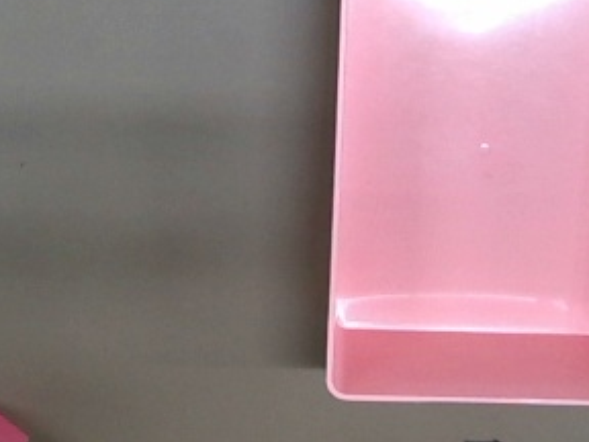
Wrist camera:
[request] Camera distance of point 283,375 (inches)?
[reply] 25.9 inches or so.
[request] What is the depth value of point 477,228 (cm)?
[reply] Looks like 62.4 centimetres.
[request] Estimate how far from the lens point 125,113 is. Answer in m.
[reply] Around 0.600 metres.
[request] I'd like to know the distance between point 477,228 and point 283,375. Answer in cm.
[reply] Best guess: 19.7 centimetres.
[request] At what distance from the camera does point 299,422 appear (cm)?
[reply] Maybe 67.0 centimetres.
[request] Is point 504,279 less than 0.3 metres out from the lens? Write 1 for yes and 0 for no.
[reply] 0
